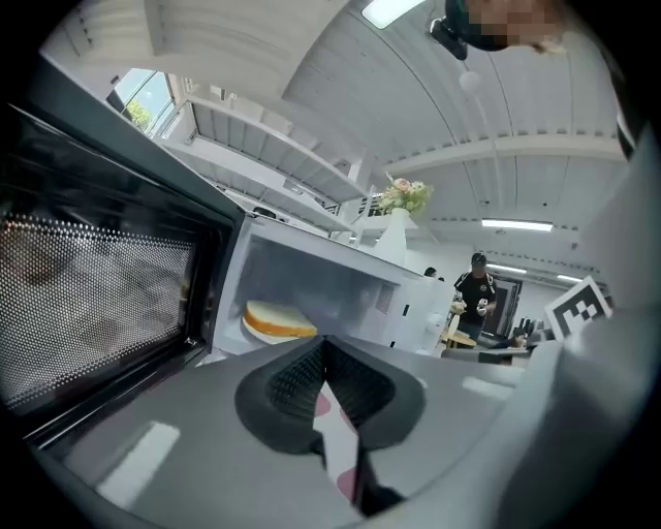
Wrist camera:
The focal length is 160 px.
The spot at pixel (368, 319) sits 0.34 m from the camera.
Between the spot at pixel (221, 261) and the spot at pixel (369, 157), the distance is 2.64 m.
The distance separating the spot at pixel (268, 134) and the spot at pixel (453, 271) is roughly 4.63 m.
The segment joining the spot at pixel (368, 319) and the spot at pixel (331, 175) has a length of 1.46 m.
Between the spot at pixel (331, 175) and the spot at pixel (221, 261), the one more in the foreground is the spot at pixel (221, 261).
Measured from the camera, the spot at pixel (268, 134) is 1.02 m away.
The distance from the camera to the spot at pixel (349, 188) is 1.58 m.
